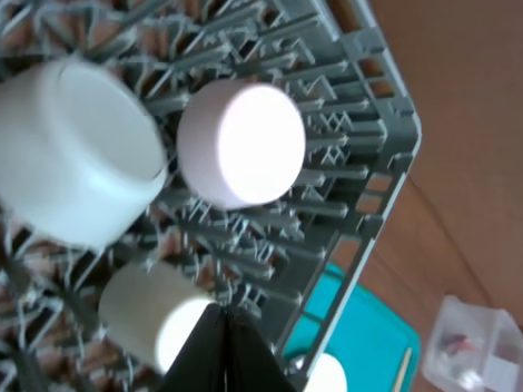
Would the greyish bowl make it through a 80mm-wide passage?
A) Yes
B) No

B

how far away is the cup at (154, 315) from the greyish bowl at (65, 153)
A) 81mm
B) 194mm
C) 126mm

C

Give the depth of the cup relative to the camera.
A) 527mm
B) 244mm

B

